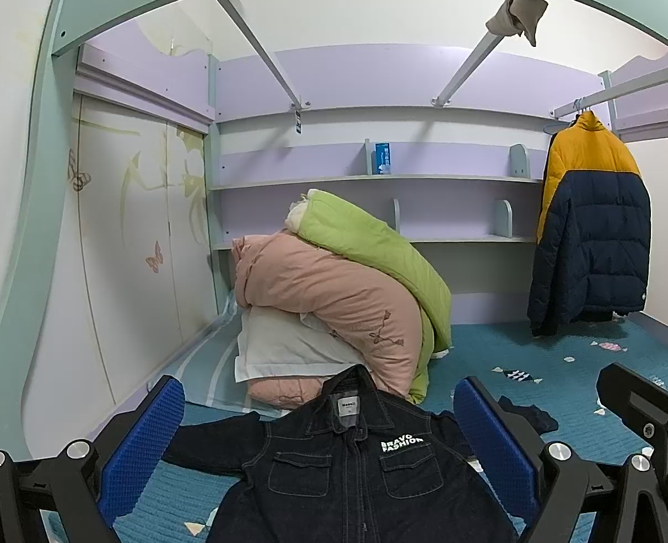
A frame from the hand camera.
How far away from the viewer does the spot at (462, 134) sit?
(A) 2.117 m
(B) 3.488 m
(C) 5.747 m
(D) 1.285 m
D
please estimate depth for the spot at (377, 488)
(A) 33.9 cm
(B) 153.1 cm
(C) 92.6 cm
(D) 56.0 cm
D
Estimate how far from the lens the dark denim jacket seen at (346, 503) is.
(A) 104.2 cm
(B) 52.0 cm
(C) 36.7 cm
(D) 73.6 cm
B
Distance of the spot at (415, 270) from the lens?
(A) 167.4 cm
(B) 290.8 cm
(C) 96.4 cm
C
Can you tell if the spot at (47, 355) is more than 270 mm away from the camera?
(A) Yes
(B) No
A
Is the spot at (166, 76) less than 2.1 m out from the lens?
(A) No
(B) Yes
B
